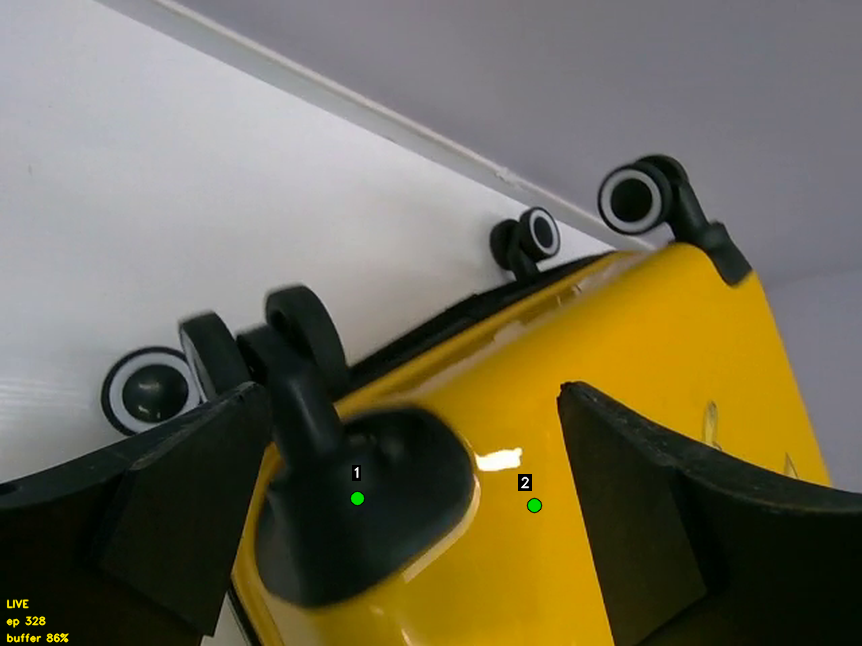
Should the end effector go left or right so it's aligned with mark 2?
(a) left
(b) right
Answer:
(b)
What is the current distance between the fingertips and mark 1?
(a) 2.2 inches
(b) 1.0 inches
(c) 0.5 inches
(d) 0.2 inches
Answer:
(a)
